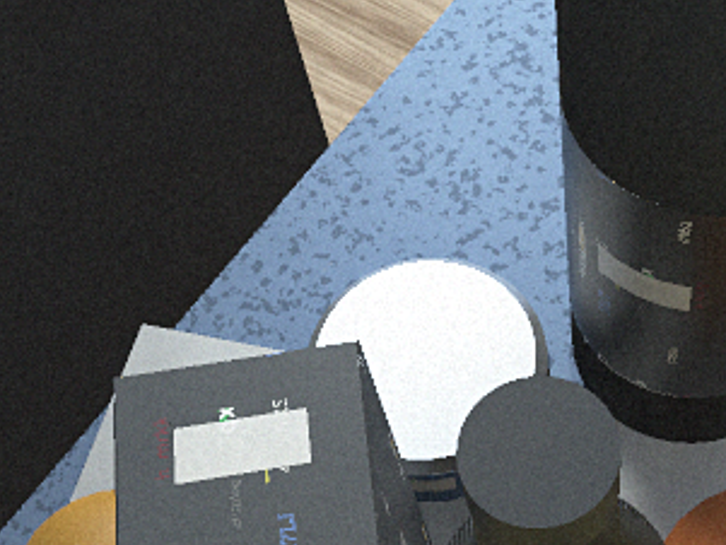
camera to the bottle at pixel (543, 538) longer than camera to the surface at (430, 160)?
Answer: no
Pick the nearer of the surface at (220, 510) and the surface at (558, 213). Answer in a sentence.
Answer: Checking the surface at (220, 510) against the surface at (558, 213), the one with less depth is the surface at (220, 510).
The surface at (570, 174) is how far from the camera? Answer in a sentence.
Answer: From the viewpoint of this photo, the surface at (570, 174) is 15.4 inches away.
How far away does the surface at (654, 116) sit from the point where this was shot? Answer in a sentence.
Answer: Measured from the camera, the surface at (654, 116) is 12.7 inches away.
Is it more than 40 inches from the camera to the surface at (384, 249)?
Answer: no
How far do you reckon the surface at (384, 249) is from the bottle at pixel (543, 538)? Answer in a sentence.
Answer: The straight-line distance between the surface at (384, 249) and the bottle at pixel (543, 538) is 12.1 inches.
